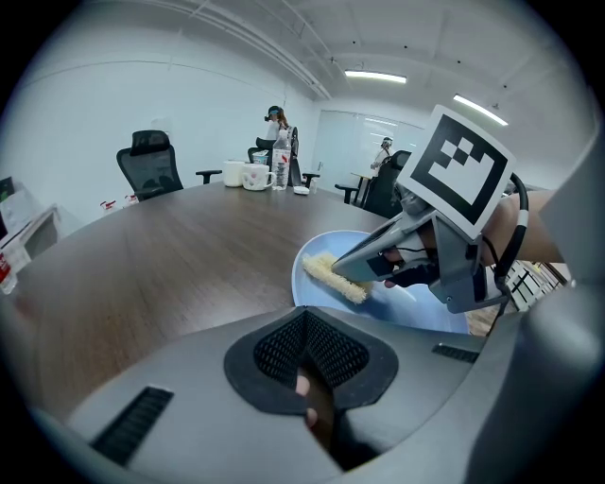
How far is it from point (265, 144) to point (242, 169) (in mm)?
1410

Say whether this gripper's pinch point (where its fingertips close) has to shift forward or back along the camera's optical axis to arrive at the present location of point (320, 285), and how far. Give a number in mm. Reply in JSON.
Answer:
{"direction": "forward", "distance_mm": 69}

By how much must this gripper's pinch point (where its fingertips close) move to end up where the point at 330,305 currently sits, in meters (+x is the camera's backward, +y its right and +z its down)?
(-0.044, 0.022, 0.024)

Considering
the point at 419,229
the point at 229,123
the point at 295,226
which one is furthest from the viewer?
the point at 229,123

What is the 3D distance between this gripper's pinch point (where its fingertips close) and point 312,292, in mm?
57

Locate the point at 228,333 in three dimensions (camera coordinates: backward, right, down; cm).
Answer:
(-6.4, -4.2, 5.2)

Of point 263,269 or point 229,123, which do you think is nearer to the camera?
point 263,269

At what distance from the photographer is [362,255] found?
0.128m

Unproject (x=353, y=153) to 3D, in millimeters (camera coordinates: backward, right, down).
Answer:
(-3911, 1506, -2645)

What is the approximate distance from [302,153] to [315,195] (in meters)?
4.423

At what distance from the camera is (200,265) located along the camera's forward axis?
6.93 inches

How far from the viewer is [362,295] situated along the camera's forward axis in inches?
5.97

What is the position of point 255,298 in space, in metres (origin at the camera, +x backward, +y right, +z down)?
(-0.154, -0.057, 0.069)

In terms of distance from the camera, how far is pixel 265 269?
19.4cm

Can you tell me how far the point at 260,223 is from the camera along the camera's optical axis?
0.306m

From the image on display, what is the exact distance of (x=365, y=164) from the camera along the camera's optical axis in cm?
385.1

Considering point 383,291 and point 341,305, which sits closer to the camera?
point 341,305

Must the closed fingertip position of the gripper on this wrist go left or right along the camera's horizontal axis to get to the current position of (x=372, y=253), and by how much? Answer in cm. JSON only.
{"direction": "right", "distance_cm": 5.3}

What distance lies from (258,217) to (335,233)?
0.185m

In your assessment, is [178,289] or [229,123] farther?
[229,123]

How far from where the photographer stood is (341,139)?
3.939 metres

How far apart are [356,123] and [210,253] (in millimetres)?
5299

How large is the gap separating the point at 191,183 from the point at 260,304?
2638 mm

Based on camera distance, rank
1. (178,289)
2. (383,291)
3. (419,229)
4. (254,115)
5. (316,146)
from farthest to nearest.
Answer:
(316,146)
(254,115)
(383,291)
(178,289)
(419,229)

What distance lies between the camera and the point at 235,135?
218.7 cm

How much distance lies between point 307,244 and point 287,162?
1.496 ft

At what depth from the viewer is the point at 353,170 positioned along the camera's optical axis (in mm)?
4048
